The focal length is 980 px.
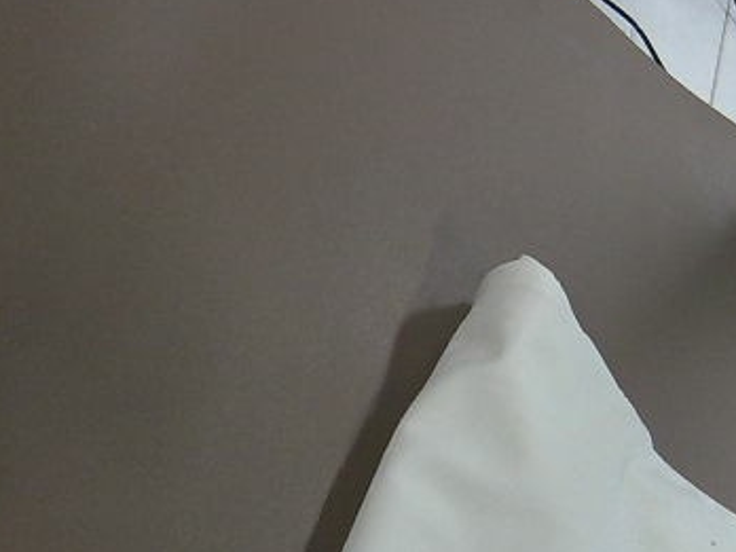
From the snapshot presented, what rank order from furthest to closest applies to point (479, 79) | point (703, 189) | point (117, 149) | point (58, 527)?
point (703, 189), point (479, 79), point (117, 149), point (58, 527)

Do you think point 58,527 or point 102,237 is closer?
point 58,527

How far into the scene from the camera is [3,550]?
8.90 inches

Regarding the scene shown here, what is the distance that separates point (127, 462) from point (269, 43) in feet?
0.495

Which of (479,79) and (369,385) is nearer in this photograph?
(369,385)

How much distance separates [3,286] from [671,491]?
23.5 centimetres

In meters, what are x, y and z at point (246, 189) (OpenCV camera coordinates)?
(-0.037, -0.027, 0.302)

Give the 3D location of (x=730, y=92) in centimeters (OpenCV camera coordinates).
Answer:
(26.3, -13.3, 70.8)

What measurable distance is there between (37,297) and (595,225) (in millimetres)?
226

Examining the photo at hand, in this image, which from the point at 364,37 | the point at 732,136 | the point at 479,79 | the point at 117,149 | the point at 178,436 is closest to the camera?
the point at 178,436

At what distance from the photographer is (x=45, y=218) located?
0.858ft

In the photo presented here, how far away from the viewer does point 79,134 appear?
0.277 metres

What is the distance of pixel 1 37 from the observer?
274 mm

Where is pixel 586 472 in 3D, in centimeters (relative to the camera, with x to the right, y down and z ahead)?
(6.9, 6.2, 30.9)

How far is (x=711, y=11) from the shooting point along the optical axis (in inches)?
29.01

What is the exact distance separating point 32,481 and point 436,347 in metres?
0.139

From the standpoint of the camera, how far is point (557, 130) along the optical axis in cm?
40.1

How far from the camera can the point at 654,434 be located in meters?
0.369

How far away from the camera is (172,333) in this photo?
27.1cm

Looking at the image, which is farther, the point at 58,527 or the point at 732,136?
the point at 732,136

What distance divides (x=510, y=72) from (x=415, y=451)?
0.179 metres

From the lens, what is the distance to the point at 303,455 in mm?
282

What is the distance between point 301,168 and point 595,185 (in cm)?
14.3
